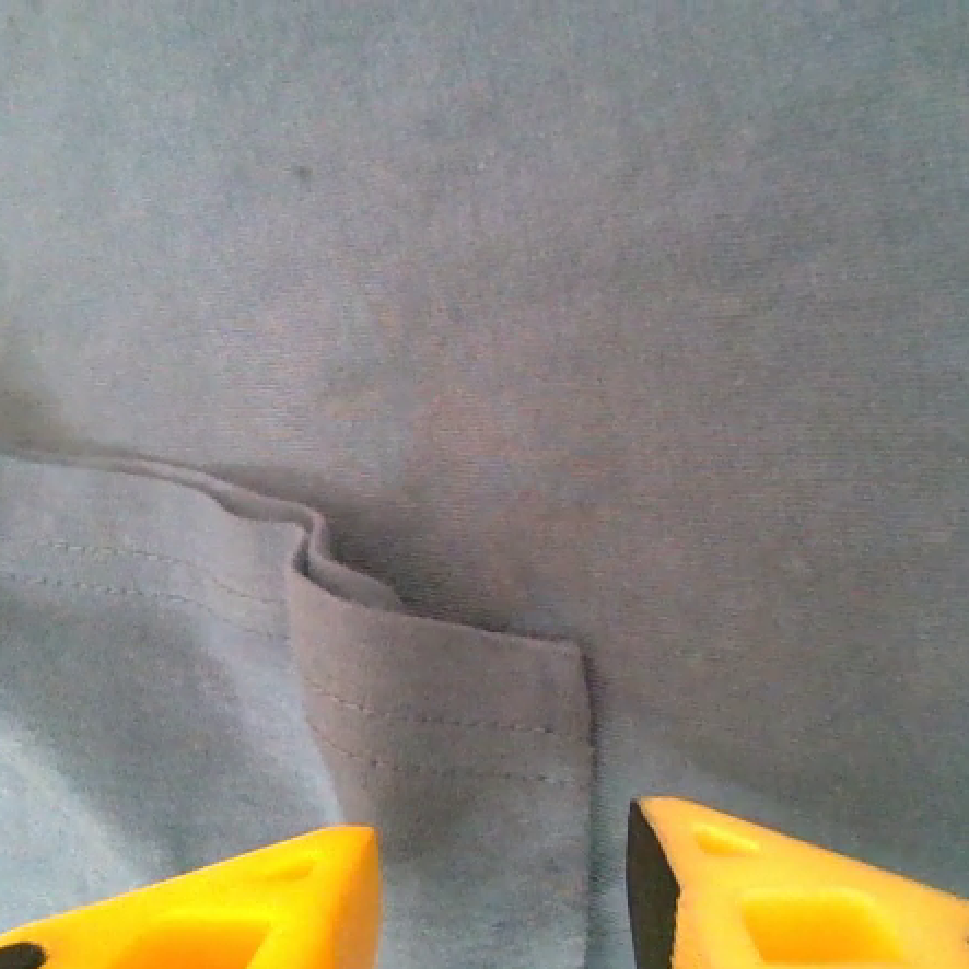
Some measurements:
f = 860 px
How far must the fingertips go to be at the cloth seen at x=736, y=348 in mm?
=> 60 mm
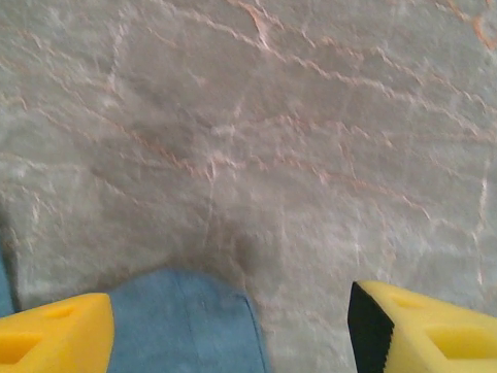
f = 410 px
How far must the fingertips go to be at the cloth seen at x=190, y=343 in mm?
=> 43 mm
